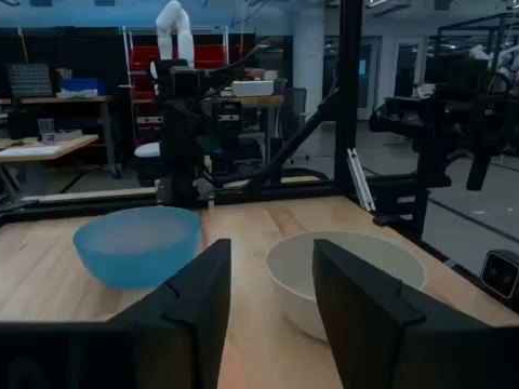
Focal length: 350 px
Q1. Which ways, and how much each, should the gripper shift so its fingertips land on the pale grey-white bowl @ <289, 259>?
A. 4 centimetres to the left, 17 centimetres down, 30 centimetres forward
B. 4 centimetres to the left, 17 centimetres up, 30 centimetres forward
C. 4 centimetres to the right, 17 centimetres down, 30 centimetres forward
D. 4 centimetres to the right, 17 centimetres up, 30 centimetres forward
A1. C. 4 centimetres to the right, 17 centimetres down, 30 centimetres forward

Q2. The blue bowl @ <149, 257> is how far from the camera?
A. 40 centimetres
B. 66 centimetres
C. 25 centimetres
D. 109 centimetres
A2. A. 40 centimetres

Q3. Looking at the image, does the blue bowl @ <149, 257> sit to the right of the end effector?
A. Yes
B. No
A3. B. No

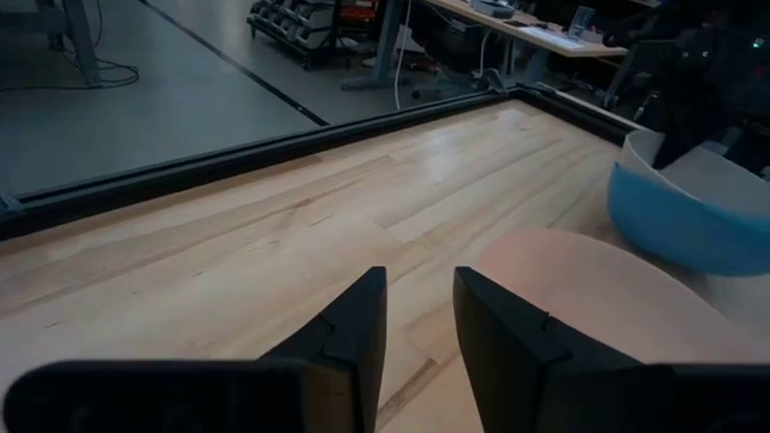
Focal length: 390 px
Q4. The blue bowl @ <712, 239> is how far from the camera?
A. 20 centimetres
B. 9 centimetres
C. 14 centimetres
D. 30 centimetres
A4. D. 30 centimetres

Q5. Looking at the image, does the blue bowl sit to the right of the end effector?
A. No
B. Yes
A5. B. Yes

